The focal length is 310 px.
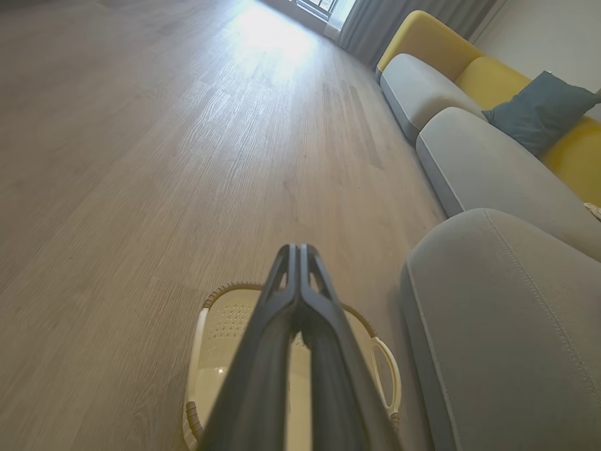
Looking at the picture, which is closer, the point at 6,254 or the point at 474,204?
the point at 6,254

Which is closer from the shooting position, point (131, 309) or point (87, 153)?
point (131, 309)

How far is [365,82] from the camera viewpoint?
8.185 feet

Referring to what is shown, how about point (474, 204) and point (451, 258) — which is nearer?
point (451, 258)

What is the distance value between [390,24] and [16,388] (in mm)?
3664

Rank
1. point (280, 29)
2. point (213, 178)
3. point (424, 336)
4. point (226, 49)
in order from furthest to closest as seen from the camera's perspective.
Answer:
1. point (280, 29)
2. point (226, 49)
3. point (213, 178)
4. point (424, 336)

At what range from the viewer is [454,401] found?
1.706ft

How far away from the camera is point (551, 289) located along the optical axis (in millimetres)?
491

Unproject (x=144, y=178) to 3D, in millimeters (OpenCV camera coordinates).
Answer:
(-372, -112, 731)

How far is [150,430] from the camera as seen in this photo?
0.427 meters

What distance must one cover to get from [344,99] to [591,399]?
1.843 meters

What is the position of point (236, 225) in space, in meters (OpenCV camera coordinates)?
(-0.159, 0.000, 0.761)

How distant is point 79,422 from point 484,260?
0.696 m

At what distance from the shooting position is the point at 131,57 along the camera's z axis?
1.081 meters

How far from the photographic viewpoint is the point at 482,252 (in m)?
0.594

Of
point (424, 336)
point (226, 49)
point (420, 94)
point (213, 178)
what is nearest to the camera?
point (424, 336)

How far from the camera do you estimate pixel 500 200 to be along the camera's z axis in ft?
3.573

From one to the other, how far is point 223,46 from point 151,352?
159.2cm

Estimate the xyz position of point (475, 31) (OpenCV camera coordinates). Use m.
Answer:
(1.791, -1.989, 2.984)

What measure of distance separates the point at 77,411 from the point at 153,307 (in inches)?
6.94

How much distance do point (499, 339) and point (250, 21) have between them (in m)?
2.479

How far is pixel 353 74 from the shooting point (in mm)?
2502

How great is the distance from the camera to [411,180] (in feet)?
4.862
